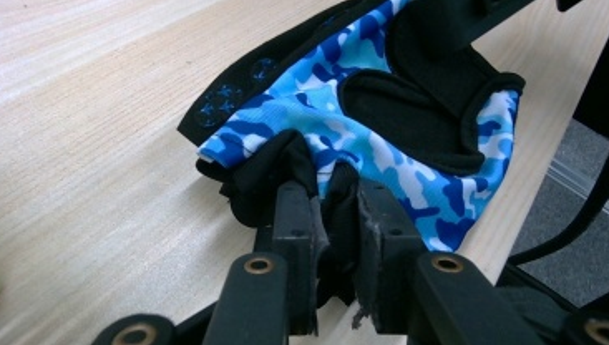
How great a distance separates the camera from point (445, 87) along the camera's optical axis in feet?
0.385

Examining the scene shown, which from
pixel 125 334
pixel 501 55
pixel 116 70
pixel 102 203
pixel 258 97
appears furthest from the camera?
pixel 501 55

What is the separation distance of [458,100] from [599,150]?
1.437 metres

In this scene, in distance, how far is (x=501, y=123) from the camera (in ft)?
0.417

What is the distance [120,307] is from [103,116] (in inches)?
3.05

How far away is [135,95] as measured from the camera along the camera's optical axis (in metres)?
0.154

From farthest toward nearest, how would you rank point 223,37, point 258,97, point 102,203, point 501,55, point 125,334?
1. point 501,55
2. point 223,37
3. point 102,203
4. point 258,97
5. point 125,334

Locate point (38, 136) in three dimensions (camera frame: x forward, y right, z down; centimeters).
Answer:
(13.4, -10.0, -1.3)

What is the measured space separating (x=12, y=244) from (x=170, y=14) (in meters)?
0.131

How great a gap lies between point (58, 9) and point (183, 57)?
0.065 meters

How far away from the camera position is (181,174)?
0.138 meters

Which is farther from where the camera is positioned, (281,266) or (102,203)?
(102,203)

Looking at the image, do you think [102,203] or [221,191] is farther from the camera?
[102,203]

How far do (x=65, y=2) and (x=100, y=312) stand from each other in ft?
0.505

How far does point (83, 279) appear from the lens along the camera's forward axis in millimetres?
111

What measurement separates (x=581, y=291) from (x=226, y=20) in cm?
110.5

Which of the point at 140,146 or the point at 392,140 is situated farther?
the point at 140,146

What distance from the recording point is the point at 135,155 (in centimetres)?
13.8

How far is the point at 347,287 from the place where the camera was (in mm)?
95

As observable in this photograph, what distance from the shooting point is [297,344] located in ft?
0.371

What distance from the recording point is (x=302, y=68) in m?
0.101

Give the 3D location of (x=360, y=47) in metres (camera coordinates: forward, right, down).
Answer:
(0.109, 0.017, -0.037)

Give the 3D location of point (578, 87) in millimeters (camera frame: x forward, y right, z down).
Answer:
(225, 171, -53)
